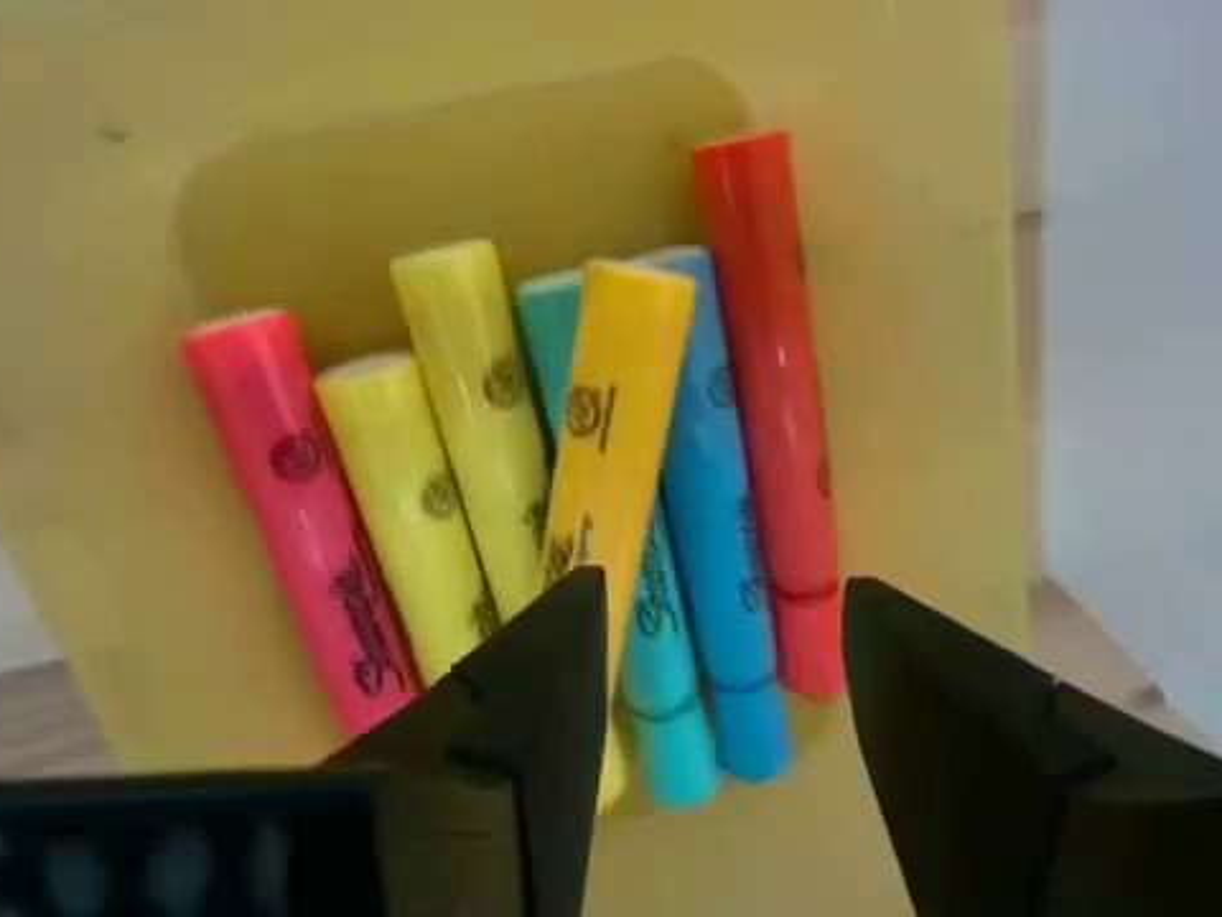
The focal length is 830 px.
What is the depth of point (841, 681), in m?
0.183
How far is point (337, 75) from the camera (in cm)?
13.9
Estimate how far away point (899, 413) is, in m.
0.186
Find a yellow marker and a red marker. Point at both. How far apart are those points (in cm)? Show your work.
Yellow marker: at (446, 278), depth ~ 13.7 cm
Red marker: at (742, 166), depth ~ 14.4 cm
Gap across the image ~ 5.4 cm
Depth gap = 14.4 - 13.7 = 0.7 cm
Distance = sqrt(gap across the image**2 + depth gap**2) = sqrt(5.4**2 + 0.7**2) = 5.4 cm
